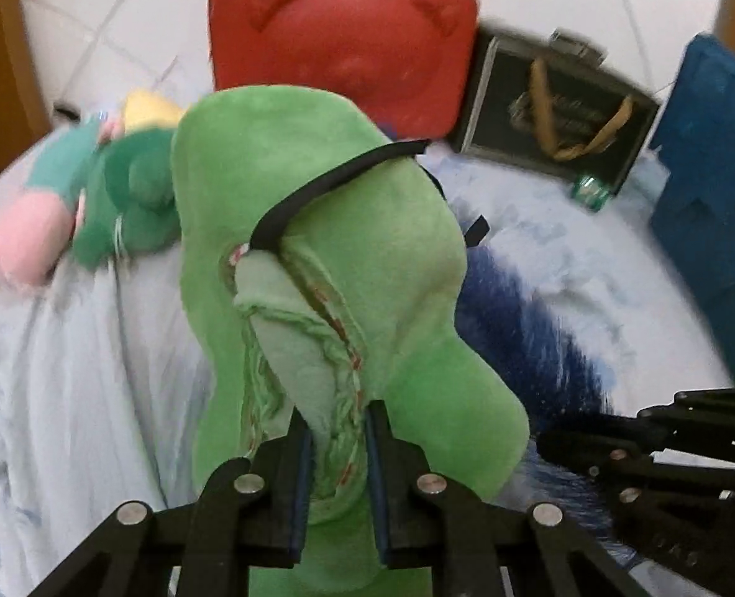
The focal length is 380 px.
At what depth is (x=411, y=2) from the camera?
11.53 inches

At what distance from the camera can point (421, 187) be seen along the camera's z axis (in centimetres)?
13.5

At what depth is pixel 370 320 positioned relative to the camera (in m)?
0.124

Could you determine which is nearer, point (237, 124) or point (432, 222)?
point (237, 124)

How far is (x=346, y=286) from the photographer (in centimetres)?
12.1

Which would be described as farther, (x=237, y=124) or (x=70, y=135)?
(x=70, y=135)

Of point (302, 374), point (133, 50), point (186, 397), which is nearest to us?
point (302, 374)

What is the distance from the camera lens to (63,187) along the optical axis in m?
0.234

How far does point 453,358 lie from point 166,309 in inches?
8.70

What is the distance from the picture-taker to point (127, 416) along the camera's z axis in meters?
0.198

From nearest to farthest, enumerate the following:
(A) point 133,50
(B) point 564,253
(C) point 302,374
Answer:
(C) point 302,374
(B) point 564,253
(A) point 133,50

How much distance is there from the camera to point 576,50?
1.155 feet

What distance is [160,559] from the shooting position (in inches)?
2.20

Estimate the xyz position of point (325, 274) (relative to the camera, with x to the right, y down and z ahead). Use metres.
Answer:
(-0.013, -0.007, 0.118)

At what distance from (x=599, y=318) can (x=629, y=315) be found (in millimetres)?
50

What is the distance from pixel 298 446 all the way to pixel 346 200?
0.076 m

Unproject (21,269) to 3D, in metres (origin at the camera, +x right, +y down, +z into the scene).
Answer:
(-0.276, -0.027, 0.211)

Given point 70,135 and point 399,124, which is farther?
point 399,124

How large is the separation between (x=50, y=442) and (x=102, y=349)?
0.081 metres

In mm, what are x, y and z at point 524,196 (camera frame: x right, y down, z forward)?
(191, -123, 421)

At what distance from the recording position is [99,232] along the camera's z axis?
0.788 ft

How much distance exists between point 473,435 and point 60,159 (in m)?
0.359

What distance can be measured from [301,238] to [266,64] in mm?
305
